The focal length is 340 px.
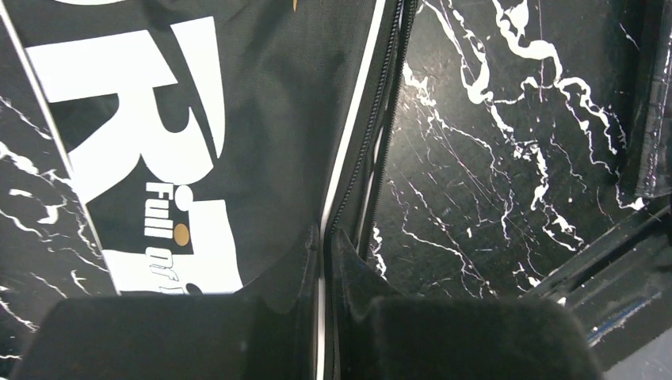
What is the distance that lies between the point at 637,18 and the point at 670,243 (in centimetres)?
20.5

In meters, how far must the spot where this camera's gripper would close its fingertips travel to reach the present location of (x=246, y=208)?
0.10

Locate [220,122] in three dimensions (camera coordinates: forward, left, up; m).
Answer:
(0.212, 0.067, 0.044)

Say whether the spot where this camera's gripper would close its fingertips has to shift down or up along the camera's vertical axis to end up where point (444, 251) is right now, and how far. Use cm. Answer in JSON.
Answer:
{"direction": "down", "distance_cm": 2.8}

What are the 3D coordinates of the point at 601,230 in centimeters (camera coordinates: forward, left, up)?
(28.9, -23.2, -3.1)

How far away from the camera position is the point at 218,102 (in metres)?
0.21

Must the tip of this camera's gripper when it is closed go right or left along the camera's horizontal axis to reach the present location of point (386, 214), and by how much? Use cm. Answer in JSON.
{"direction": "right", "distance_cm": 4.4}

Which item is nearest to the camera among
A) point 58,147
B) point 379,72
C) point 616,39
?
point 379,72

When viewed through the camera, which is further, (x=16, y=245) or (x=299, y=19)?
(x=16, y=245)

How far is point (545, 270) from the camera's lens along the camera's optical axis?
295 mm

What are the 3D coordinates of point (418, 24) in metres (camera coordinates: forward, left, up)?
(0.211, -0.055, 0.105)

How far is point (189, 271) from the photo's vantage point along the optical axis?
0.24 m

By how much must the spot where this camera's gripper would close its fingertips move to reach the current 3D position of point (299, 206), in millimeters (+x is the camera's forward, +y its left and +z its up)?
(73, 17, 9)

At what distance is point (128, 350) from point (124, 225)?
231 millimetres

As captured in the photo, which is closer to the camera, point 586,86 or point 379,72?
point 379,72

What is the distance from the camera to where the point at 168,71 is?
0.20 metres

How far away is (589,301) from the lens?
31.8 centimetres

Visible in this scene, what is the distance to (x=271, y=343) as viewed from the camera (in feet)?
0.15

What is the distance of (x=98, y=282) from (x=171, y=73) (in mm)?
155

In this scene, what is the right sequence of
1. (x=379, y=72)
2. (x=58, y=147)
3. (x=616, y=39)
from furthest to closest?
(x=616, y=39) > (x=58, y=147) > (x=379, y=72)

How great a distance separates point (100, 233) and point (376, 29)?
21.6 centimetres

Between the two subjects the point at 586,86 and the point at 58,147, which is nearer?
the point at 58,147

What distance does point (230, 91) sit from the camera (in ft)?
0.68

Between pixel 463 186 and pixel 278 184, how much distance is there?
13.6cm

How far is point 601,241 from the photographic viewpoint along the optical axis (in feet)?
0.96

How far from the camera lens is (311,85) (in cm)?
20.2

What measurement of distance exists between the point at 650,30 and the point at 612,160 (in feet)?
0.30
